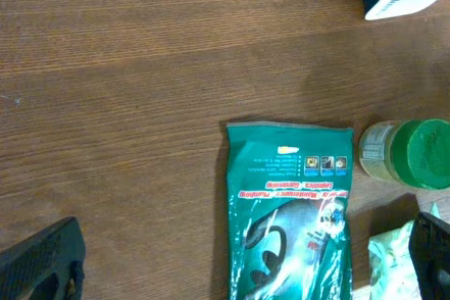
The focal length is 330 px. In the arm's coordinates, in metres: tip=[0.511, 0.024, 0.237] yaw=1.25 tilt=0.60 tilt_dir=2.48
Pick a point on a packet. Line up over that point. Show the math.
Packet: at (290, 158)
Where the gripper would land: (193, 173)
Offset right in the picture ≈ 0.096 m
Offset up in the picture ≈ 0.015 m
Picture right, in the arm's axes = (cos(yaw), sin(yaw)) = (cos(1.25), sin(1.25)) = (0.315, 0.949)
Picture up, in the arm's axes = (-sin(yaw), cos(yaw)) = (-0.949, 0.315)
Move = offset right × picture right + offset up × picture up = 0.096 × (0.315, 0.949) + 0.015 × (-0.949, 0.315) = (0.016, 0.096) m
Goal = tip + move = (0.511, 0.024) + (0.016, 0.096) = (0.527, 0.120) m
Length of the move = √(0.016² + 0.096²) = 0.097 m
Lined up before moving (within 0.02 m)? 0.097 ≥ 0.02, so no
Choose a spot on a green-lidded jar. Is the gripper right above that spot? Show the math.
Green-lidded jar: at (412, 150)
Where the gripper would land: (193, 173)
Offset right in the picture ≈ 0.191 m
Offset up in the picture ≈ 0.024 m
Picture right, in the arm's axes = (cos(yaw), sin(yaw)) = (cos(1.25), sin(1.25)) = (0.315, 0.949)
Picture up, in the arm's axes = (-sin(yaw), cos(yaw)) = (-0.949, 0.315)
Move = offset right × picture right + offset up × picture up = 0.191 × (0.315, 0.949) + 0.024 × (-0.949, 0.315) = (0.037, 0.189) m
Goal = tip + move = (0.511, 0.024) + (0.037, 0.189) = (0.548, 0.213) m
Length of the move = √(0.037² + 0.189²) = 0.193 m
Lined up (within 0.02 m)? 0.193 ≥ 0.02, so no
